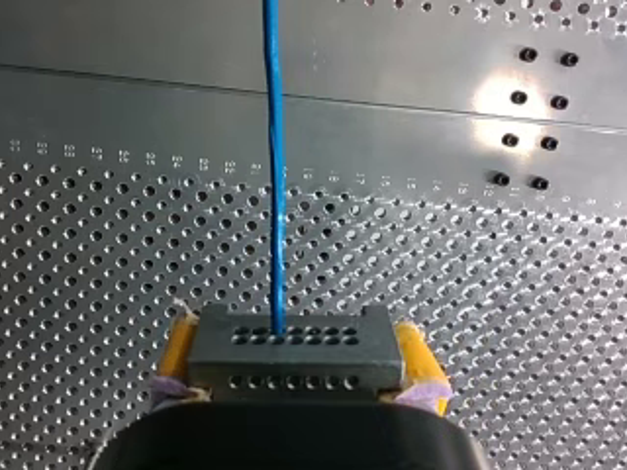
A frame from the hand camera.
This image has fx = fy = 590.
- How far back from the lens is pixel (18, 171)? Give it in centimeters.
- 43.8 cm, roughly.
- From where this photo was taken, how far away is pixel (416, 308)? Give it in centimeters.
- The depth is 48.8 cm.
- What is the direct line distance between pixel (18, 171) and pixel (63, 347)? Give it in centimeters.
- Around 14.8 cm, point to point.
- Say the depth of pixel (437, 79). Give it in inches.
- Roughly 17.1 in.
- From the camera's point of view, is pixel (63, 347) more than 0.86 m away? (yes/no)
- no
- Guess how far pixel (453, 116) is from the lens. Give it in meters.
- 0.443 m.
